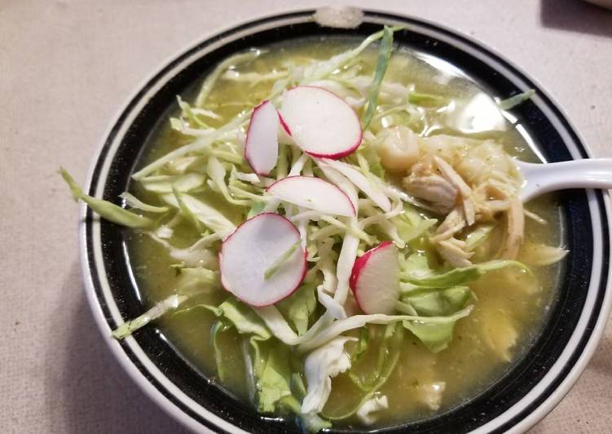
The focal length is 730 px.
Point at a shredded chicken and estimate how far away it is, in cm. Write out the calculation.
Location: (467, 192)
Edge pixels: (403, 132), (512, 258)
Span in the image = √((512 − 403)² + (258 − 132)²) = 167 px
Actual span ≈ 5.8 cm
Depth = focal length × actual span ÷ span in the image = 730 × 5.8 ÷ 167 = 25.4 cm
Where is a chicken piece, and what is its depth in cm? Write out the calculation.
Location: (459, 187)
Edge pixels: (438, 157), (475, 219)
Span in the image = √((475 − 438)² + (219 − 157)²) = 72 px
Actual span ≈ 2.5 cm
Depth = focal length × actual span ÷ span in the image = 730 × 2.5 ÷ 72 = 25.3 cm
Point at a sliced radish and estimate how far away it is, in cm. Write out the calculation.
Location: (261, 259)
Edge pixels: (242, 300), (283, 217)
Span in the image = √((283 − 242)² + (300 − 217)²) = 93 px
Actual span ≈ 2.9 cm
Depth = focal length × actual span ÷ span in the image = 730 × 2.9 ÷ 93 = 22.8 cm
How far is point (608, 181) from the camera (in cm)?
24.3
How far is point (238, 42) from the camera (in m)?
0.292
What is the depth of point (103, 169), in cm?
25.3
